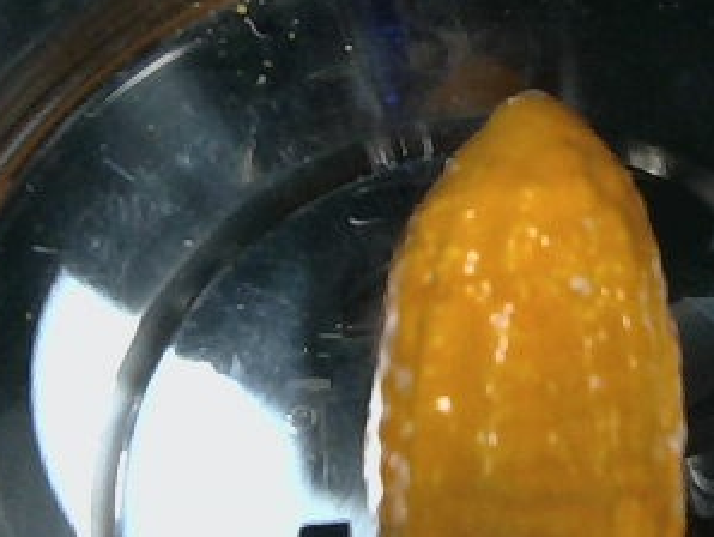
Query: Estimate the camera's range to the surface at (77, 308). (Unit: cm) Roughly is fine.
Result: Roughly 18 cm from the viewpoint.
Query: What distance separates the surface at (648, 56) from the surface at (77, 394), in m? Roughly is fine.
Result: My estimate is 0.11 m.
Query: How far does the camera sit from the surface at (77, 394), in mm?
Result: About 190 mm.
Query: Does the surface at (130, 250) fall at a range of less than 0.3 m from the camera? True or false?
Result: true
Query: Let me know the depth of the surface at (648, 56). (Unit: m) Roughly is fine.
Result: 0.17 m or so.
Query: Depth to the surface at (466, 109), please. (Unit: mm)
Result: The depth is 183 mm.
